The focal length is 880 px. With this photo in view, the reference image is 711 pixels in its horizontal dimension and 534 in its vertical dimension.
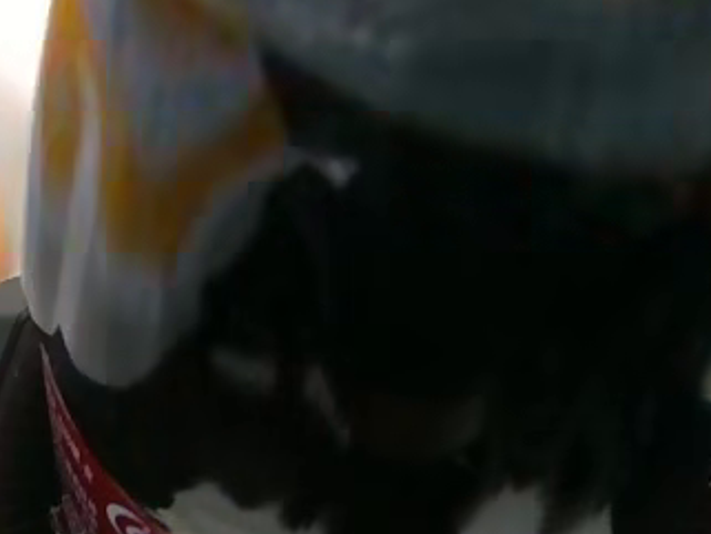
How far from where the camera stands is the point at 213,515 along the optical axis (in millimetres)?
58

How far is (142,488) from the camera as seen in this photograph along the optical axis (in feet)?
0.196

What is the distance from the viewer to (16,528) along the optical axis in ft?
0.221

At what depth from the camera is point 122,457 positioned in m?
0.060

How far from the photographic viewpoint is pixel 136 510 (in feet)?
0.201
